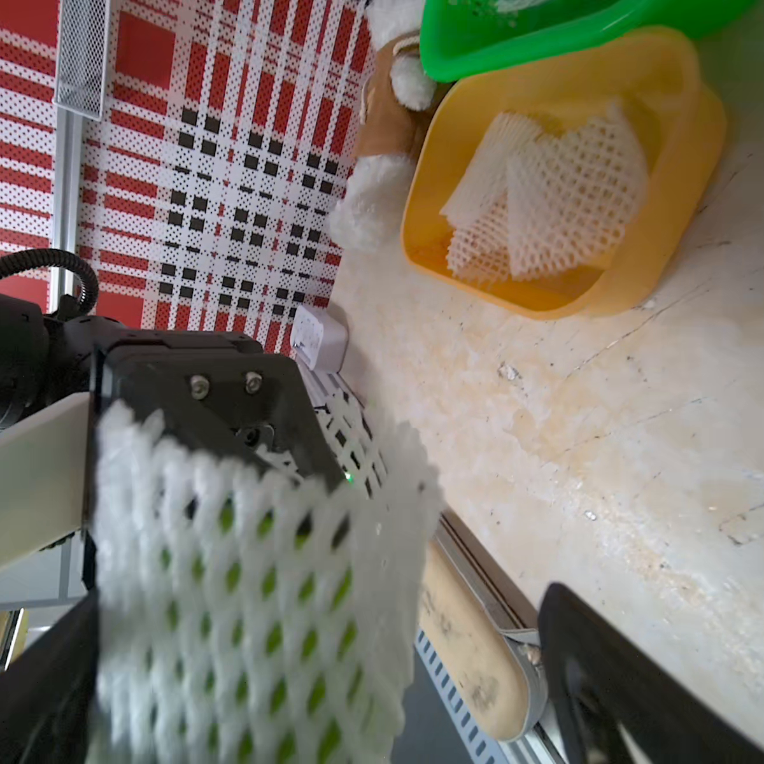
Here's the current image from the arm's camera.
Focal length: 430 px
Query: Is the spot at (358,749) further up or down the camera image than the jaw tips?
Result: The spot at (358,749) is further down in the camera image.
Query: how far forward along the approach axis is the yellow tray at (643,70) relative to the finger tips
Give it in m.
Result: 0.257 meters from the fingertips.
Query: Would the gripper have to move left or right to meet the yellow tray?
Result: right
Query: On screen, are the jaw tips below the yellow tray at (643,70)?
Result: Yes.
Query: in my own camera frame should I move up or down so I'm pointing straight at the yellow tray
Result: Move up in the image.
